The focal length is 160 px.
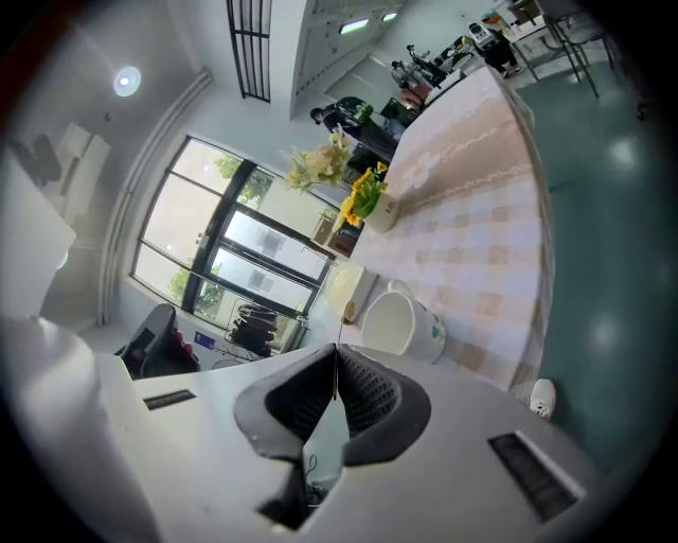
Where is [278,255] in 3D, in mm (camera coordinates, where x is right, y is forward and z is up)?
(-1242, 3111, 257)

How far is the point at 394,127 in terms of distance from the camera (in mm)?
2603

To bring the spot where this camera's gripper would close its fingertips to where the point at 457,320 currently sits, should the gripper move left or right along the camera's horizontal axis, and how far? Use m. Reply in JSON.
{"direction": "right", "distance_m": 0.167}

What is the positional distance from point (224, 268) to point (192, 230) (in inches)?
41.80

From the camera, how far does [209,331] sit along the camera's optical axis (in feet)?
8.379

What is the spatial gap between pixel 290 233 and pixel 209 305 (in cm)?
233.0

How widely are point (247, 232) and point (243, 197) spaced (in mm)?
723

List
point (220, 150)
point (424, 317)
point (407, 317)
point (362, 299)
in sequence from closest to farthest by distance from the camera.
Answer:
1. point (424, 317)
2. point (407, 317)
3. point (362, 299)
4. point (220, 150)

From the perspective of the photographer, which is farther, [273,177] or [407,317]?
[273,177]

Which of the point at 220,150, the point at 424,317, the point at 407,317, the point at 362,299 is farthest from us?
the point at 220,150

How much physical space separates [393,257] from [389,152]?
7.313 ft

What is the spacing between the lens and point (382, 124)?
2.726m

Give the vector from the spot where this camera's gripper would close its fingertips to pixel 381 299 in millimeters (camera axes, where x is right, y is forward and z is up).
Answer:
(68, 116, 7)

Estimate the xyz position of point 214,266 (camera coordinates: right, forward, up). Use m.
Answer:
(-2.511, 2.740, 0.020)

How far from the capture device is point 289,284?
10.626 ft

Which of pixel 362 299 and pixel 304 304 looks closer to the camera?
pixel 362 299

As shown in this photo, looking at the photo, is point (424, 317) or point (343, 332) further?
point (343, 332)

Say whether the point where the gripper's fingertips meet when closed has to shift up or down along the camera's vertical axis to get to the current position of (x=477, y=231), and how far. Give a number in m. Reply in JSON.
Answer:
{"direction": "up", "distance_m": 0.109}

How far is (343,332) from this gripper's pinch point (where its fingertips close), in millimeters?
356

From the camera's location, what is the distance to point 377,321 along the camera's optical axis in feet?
0.763

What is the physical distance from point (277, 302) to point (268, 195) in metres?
2.213

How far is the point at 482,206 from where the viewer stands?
0.662ft

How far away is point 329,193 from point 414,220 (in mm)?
2988

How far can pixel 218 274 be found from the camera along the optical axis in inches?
109.54

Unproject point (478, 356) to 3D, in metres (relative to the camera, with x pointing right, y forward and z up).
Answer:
(0.166, 0.141, -0.107)

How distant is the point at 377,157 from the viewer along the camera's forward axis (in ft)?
7.893

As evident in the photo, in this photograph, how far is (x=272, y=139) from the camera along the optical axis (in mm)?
2499
